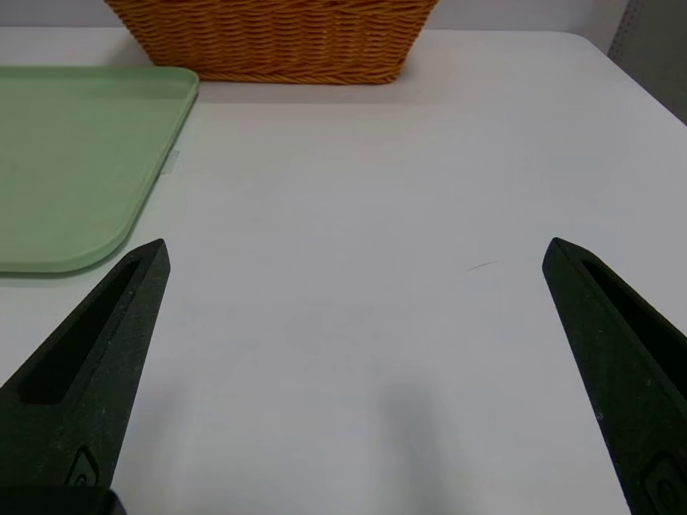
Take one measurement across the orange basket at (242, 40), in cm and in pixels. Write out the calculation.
Real size ≈ 23.5 cm
Edges: (138, 42), (413, 42)
Size in pixels = 413 − 138 = 275 px
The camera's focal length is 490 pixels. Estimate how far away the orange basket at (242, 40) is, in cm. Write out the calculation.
Distance from the camera = focal length × real size ÷ size in pixels = 490 × 23.5 ÷ 275 = 41.9 cm
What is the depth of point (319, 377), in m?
0.214
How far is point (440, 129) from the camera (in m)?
0.382
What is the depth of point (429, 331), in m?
0.233
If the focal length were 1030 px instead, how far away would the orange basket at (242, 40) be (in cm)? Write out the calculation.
Distance from the camera = focal length × real size ÷ size in pixels = 1030 × 23.5 ÷ 275 = 88.0 cm
